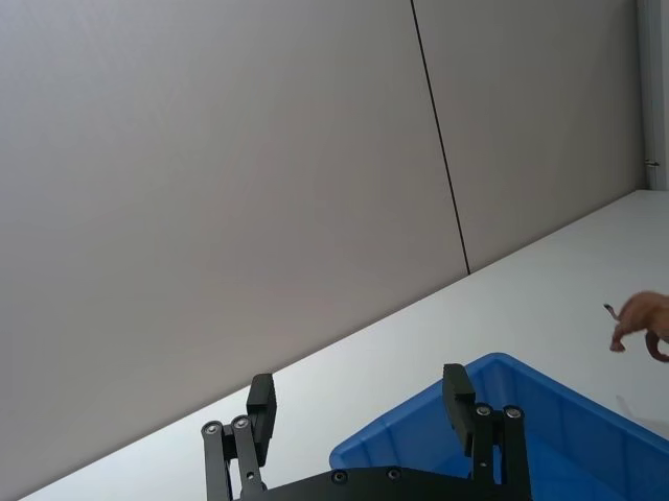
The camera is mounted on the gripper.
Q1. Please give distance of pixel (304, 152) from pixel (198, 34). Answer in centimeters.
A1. The distance is about 18.5 cm.

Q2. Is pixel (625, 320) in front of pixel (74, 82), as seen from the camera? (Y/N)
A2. Y

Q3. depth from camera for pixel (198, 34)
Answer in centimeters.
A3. 47.4 cm.

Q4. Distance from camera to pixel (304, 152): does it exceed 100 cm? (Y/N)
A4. N

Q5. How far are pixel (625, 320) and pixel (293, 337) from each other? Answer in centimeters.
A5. The distance is about 40.6 cm.

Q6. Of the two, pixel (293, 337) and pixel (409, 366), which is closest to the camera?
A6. Pixel (409, 366) is nearer the lens.

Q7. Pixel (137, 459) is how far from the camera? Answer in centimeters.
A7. Somewhere near 48.3 cm.

